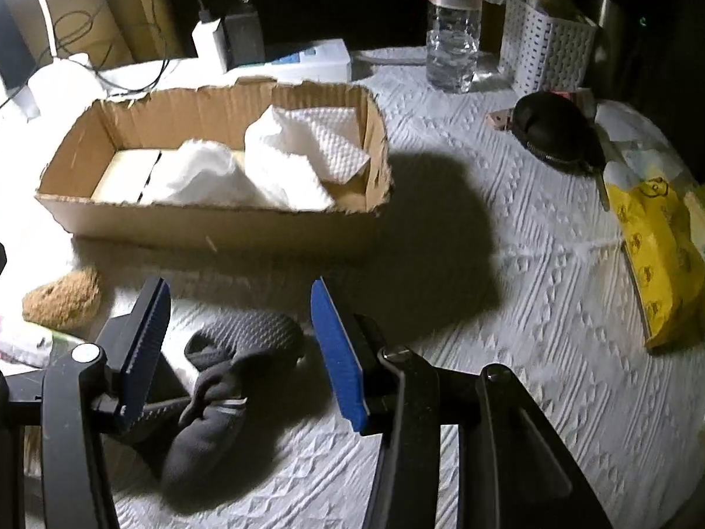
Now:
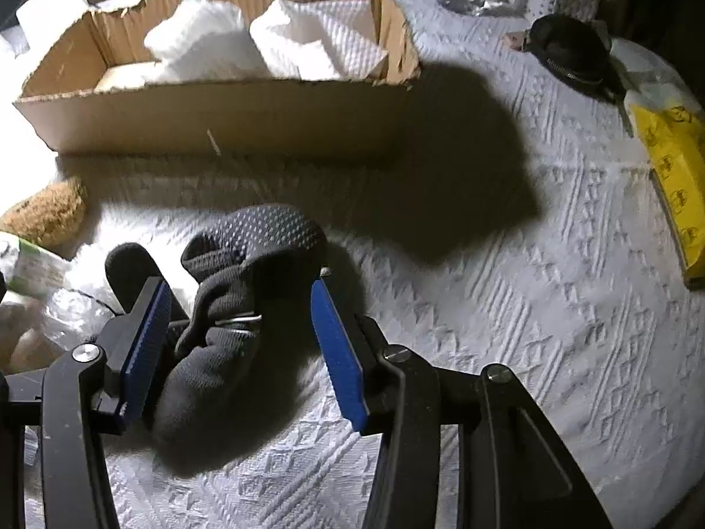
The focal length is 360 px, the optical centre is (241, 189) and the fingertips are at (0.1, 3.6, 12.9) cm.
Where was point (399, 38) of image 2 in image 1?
[378, 150]
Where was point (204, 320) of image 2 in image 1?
[202, 400]
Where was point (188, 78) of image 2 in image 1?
[189, 202]
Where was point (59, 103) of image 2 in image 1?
[75, 205]
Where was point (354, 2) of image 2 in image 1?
[340, 109]
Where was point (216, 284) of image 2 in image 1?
[212, 376]
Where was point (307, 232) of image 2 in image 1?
[286, 333]
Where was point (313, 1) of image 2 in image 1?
[304, 107]
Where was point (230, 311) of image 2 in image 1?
[222, 395]
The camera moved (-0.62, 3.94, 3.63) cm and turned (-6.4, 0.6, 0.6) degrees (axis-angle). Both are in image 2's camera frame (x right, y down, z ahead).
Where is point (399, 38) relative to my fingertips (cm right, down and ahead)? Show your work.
Same point in image 1: (378, 150)
Lens distortion: too large to triangulate
Depth ≈ 19.1 cm
Right of the camera ≈ 9.7 cm
Down from the camera ≈ -9.3 cm
From the fingertips = (right, down, depth) − fingertips = (9.7, -9.3, 19.1) − (0.1, 3.6, 12.9) = (9.6, -12.9, 6.2) cm
Would closing now pinch that exact spot? no
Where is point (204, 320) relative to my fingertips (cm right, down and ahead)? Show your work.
Same point in image 1: (202, 400)
Lens distortion: too large to triangulate
Depth ≈ 14.3 cm
Right of the camera ≈ -1.6 cm
Down from the camera ≈ 5.5 cm
From the fingertips = (right, down, depth) − fingertips = (-1.6, 5.5, 14.3) − (0.1, 3.6, 12.9) = (-1.7, 1.9, 1.4) cm
Would closing now pinch that exact spot? no
